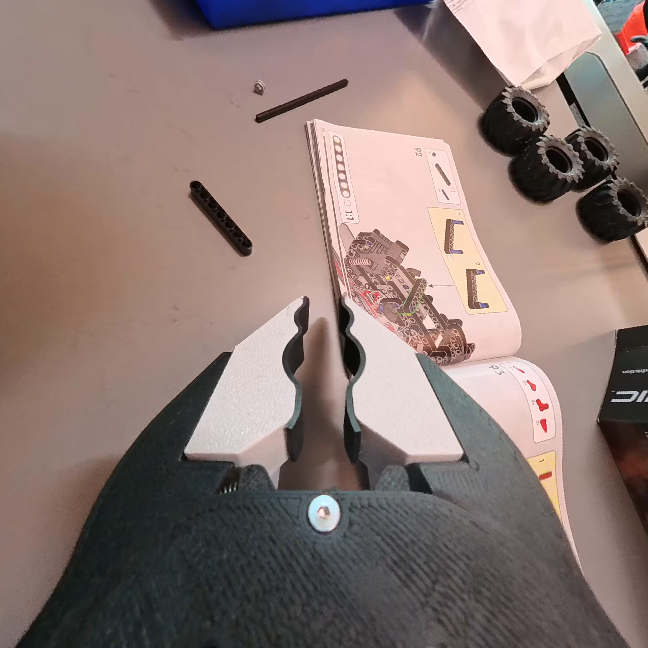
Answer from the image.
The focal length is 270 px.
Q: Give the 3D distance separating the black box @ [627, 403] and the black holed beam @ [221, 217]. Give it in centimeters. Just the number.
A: 30.8
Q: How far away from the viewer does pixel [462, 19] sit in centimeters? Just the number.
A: 24.9
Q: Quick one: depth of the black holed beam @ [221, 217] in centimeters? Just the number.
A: 17.1
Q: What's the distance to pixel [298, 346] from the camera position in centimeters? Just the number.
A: 10.6
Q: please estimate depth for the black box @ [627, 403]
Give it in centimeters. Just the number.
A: 19.4
